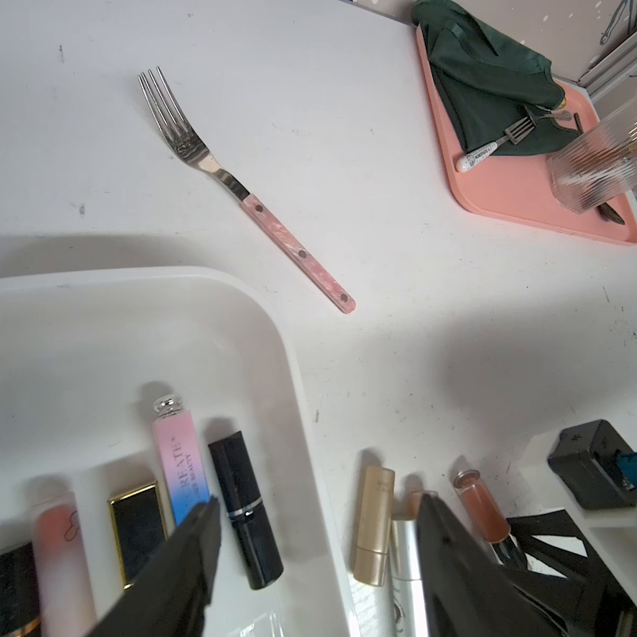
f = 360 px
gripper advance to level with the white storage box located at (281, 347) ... 100mm
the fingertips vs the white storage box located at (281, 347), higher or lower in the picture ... lower
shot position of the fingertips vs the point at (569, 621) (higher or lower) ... higher
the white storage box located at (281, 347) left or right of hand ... left
